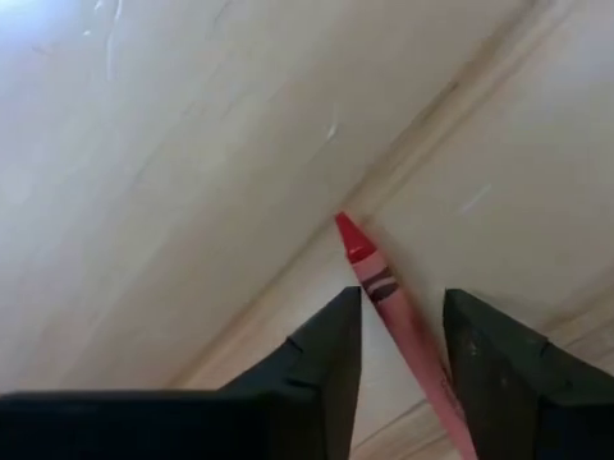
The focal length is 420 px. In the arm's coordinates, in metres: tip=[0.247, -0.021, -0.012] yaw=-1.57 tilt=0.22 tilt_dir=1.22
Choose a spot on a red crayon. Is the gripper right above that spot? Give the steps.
Red crayon: pixel (403, 320)
Where the gripper would land: (406, 305)
Gap right in the picture: about -0.001 m
Gap up in the picture: about -0.003 m
Picture right, in the arm's axes = (cos(yaw), sin(yaw)) = (cos(-1.57), sin(-1.57)) = (0.001, -1.000)
Picture up, in the arm's axes = (-sin(yaw), cos(yaw)) = (1.000, 0.001)
Move = gap right * picture right + gap up * picture up = -0.001 * (0.001, -1.000) + (-0.003) * (1.000, 0.001) = (-0.003, 0.001) m
Target = tip + move = (0.247, -0.021) + (-0.003, 0.001) = (0.244, -0.020) m
Distance to move = sqrt((-0.003)^2 + 0.001^2) = 0.003 m
Lined up (within 0.02 m)? 0.003 < 0.02, so yes
